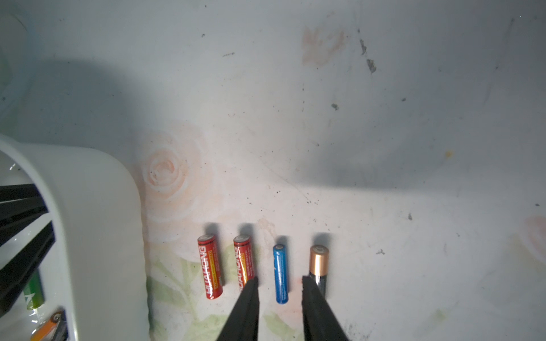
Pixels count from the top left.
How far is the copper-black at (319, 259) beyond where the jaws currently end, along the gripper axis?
3.7 cm from the fingertips.
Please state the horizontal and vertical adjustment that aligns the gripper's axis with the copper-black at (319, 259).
You'd move 3.3 cm to the right and 2.7 cm down.
